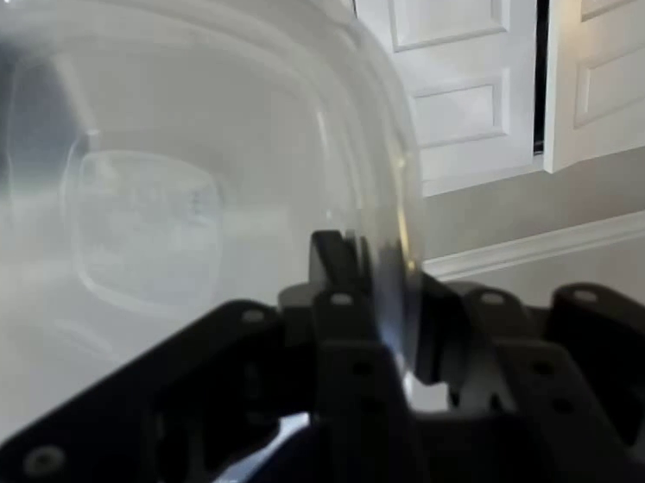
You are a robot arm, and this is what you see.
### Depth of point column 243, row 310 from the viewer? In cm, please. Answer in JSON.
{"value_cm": 12.0}

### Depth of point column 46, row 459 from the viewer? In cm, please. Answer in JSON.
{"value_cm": 8.1}

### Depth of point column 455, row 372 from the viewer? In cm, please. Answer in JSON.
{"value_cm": 10.7}

